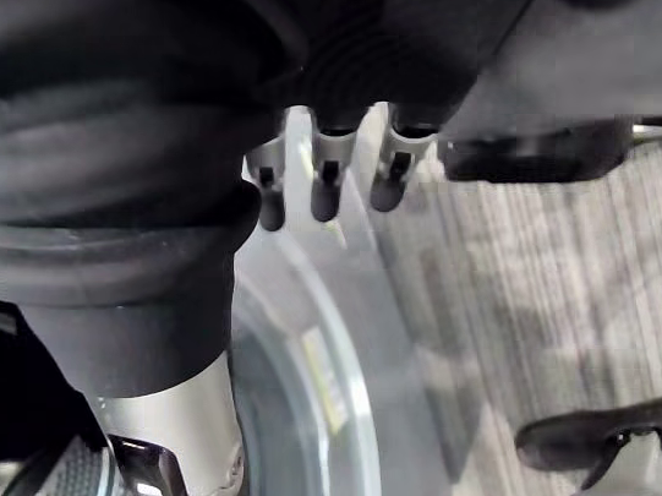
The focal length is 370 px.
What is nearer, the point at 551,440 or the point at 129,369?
the point at 129,369

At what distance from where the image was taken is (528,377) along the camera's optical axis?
47.7cm

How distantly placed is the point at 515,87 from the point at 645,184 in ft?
1.28

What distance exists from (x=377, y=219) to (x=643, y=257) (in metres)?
0.30

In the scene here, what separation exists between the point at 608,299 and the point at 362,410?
0.31 metres

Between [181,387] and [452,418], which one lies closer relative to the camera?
[181,387]

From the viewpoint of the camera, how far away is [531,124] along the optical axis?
151 mm

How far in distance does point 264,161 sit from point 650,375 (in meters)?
0.51

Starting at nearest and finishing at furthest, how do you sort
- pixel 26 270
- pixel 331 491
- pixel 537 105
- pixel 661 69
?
pixel 26 270 → pixel 661 69 → pixel 537 105 → pixel 331 491

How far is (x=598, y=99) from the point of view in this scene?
4.82 inches

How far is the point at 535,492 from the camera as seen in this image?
1.596ft

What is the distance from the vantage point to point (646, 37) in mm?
92

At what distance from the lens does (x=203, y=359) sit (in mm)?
73

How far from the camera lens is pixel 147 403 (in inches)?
2.78

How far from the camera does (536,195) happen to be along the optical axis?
0.45 m

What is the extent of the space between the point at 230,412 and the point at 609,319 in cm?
49.0

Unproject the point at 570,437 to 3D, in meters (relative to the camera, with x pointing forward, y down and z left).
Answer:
(0.459, 0.234, -0.294)

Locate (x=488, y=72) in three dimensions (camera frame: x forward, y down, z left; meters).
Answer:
(0.118, -0.053, -0.048)

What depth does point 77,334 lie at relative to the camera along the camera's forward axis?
2.32 inches

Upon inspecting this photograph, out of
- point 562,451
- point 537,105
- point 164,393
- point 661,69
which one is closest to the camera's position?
point 164,393

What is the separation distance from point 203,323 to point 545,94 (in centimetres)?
12.5

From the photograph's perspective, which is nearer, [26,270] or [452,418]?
[26,270]

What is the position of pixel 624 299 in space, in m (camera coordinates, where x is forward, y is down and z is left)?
(0.425, 0.058, -0.326)
